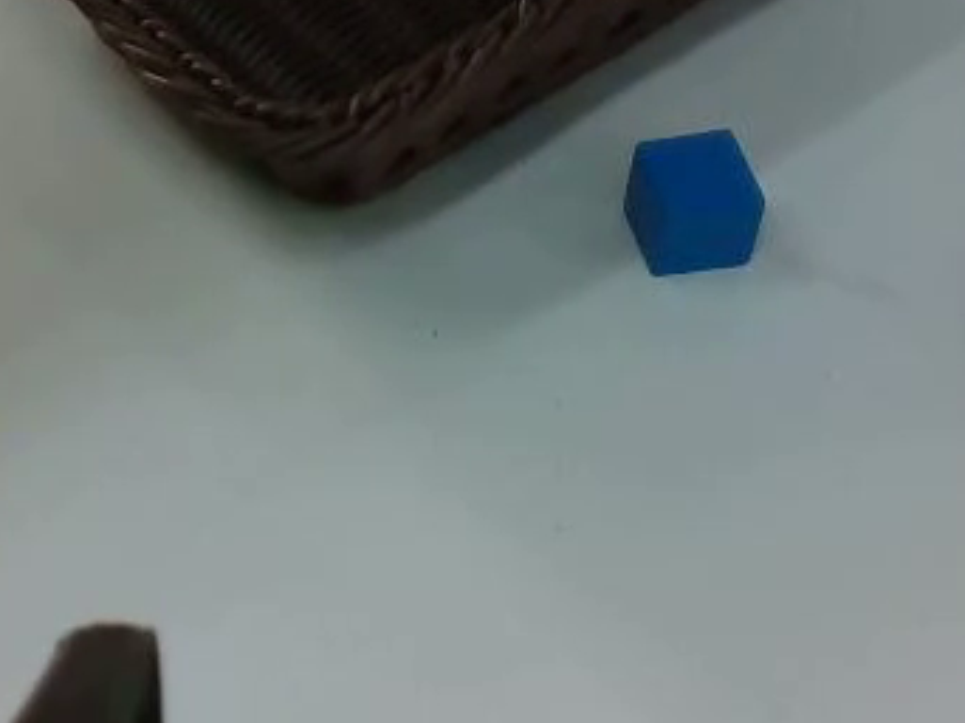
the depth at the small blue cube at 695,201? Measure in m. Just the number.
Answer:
0.495
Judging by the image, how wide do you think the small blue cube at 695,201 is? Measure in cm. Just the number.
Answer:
4.1
